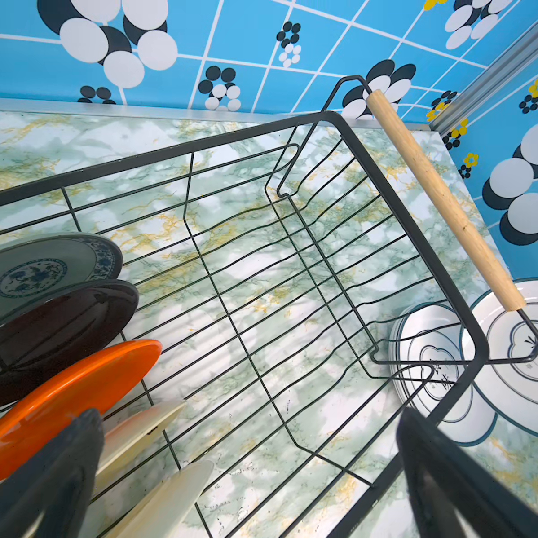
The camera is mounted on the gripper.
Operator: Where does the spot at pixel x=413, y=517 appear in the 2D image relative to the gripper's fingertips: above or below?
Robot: In the 2D image, the spot at pixel x=413, y=517 is below the gripper's fingertips.
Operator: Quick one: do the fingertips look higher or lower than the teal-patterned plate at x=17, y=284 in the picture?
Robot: In the picture, the fingertips appear lower than the teal-patterned plate at x=17, y=284.
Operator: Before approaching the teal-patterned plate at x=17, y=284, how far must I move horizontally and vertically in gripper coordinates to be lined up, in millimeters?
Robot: You'd move 198 mm left and 54 mm down.
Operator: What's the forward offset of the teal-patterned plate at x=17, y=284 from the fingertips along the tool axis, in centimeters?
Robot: Estimated 16.2 cm.
